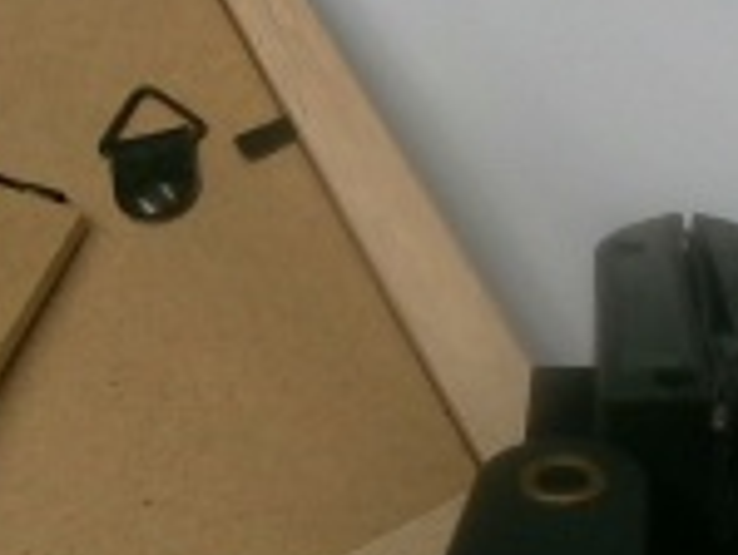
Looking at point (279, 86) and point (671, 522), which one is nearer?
point (671, 522)

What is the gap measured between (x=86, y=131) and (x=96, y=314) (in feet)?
0.084

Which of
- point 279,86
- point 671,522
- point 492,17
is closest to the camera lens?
point 671,522

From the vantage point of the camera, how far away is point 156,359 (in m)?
0.119

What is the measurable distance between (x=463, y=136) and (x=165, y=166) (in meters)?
0.049

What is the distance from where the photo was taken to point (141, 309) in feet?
0.403

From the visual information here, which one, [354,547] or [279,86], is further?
[279,86]

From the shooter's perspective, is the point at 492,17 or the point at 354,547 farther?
the point at 492,17

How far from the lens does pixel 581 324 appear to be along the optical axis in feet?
0.471

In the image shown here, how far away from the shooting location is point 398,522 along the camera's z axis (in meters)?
0.106

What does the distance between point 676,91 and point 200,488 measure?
0.095 m

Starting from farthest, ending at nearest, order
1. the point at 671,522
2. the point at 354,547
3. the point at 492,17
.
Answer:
the point at 492,17
the point at 354,547
the point at 671,522

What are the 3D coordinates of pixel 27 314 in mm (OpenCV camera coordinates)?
(-35, 4, 124)

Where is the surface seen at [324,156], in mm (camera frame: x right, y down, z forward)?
(-5, -14, 127)

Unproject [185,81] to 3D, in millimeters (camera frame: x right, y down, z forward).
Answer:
(-22, -24, 139)

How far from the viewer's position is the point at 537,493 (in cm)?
6.8

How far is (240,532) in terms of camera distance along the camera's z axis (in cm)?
10.8

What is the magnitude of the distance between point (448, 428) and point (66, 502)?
3.7cm

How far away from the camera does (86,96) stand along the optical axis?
0.139 metres

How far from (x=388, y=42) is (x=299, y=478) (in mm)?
88

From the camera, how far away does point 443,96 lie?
0.550 ft

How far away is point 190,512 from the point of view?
110 mm

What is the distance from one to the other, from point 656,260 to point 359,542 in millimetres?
40
